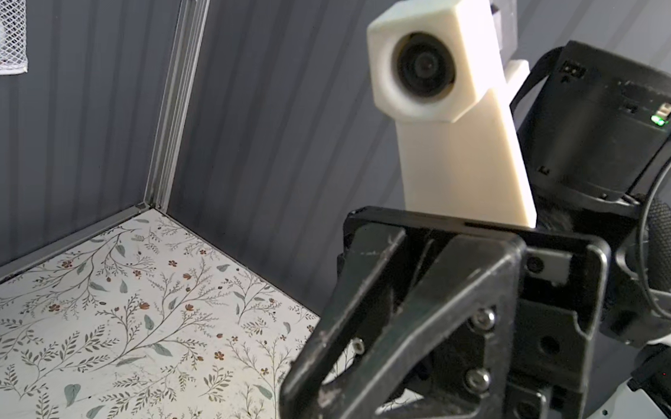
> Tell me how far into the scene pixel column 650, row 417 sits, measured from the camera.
Looks like 15.3 inches.
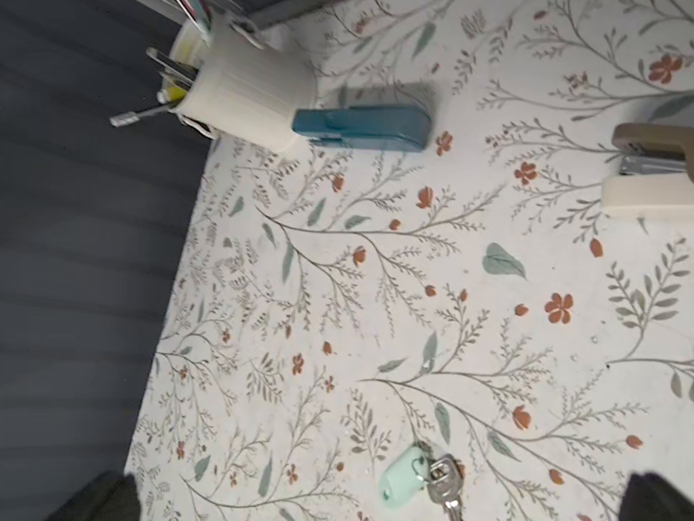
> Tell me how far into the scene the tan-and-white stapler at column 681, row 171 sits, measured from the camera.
Looks like 8.5 inches.
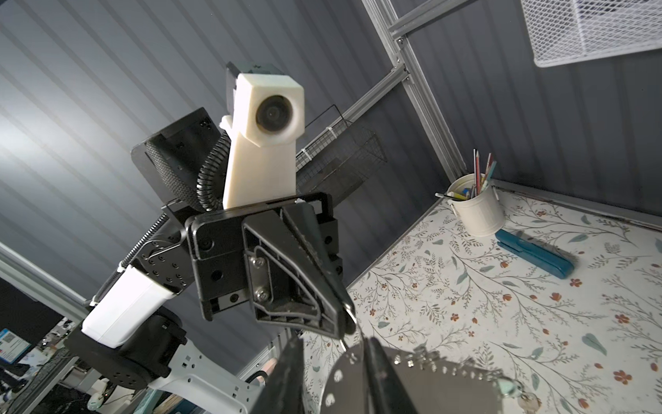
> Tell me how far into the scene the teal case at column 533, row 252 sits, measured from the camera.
Looks like 19.8 inches.
